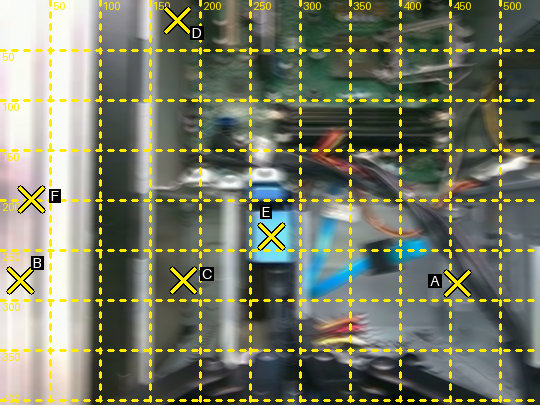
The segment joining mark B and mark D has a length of 29.3 centimeters.
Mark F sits 33.4 centimeters from the camera.
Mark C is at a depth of 32.0 centimeters.
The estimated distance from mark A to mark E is 18.5 centimeters.
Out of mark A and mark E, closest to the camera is mark E.
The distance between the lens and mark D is 28.3 centimeters.
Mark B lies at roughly 33.2 centimeters from the camera.
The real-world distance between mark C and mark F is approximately 17.6 centimeters.
